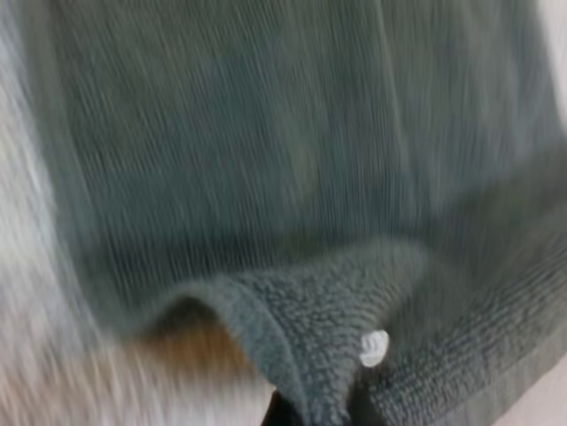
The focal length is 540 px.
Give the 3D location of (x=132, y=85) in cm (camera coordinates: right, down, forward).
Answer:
(-3.1, -2.6, 10.2)

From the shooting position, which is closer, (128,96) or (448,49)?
(128,96)

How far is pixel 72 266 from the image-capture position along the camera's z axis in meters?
0.094

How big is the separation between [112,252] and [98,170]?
0.015 meters

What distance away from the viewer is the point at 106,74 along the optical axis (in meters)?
0.099

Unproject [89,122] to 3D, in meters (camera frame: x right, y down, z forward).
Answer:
(-0.037, -0.018, 0.097)

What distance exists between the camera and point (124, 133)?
3.98 inches

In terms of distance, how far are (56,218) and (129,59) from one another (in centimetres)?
3.3

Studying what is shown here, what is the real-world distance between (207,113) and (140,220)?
0.027 meters

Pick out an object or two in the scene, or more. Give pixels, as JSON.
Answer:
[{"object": "small white tag", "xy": [373, 348]}]

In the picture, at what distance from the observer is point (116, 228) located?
9.9 cm

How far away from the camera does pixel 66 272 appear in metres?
0.094

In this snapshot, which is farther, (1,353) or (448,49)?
(448,49)

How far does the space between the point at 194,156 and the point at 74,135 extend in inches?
0.93

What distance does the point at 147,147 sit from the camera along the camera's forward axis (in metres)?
0.104

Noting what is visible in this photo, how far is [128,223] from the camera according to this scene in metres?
0.101

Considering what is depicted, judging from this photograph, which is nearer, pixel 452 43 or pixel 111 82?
pixel 111 82

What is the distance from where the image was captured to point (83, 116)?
97 millimetres
